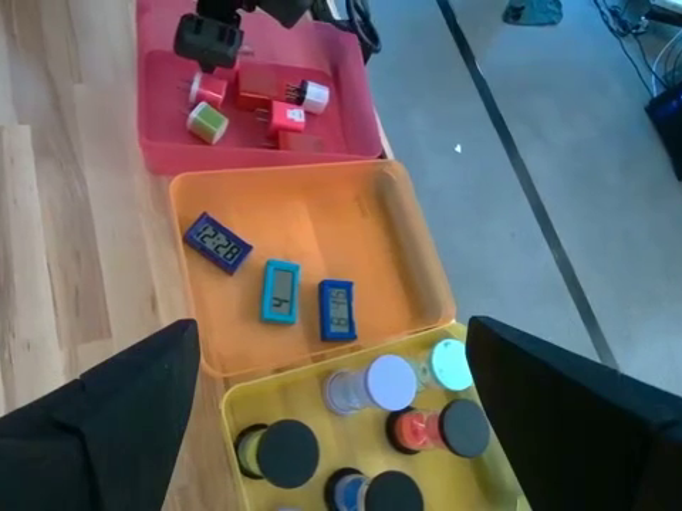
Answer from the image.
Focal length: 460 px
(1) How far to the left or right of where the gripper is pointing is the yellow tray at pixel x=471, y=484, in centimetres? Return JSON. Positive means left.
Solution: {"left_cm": -16.5}
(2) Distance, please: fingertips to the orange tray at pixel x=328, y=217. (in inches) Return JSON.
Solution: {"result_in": 16.6}
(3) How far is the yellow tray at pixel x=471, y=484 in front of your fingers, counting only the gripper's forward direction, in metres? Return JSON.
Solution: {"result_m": 0.256}
